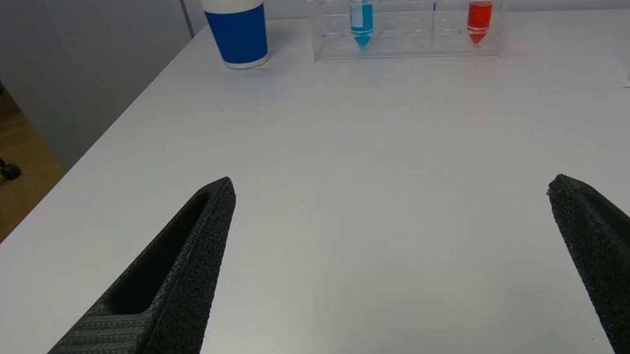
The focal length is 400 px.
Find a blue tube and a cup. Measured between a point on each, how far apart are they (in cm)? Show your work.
Blue tube: pixel (362, 13), depth ≈ 49.2 cm
Cup: pixel (238, 23), depth ≈ 46.9 cm
Gap across the image ≈ 14.8 cm
Depth gap = 49.2 − 46.9 = 2.3 cm
Straight-line distance = √(gap across the image² + depth gap²) = √(14.8² + 2.3²) = 15.0 cm
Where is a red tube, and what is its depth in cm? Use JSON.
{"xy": [480, 17], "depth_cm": 48.3}
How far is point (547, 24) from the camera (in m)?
0.586
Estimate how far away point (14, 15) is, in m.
0.730
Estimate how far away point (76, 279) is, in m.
0.276
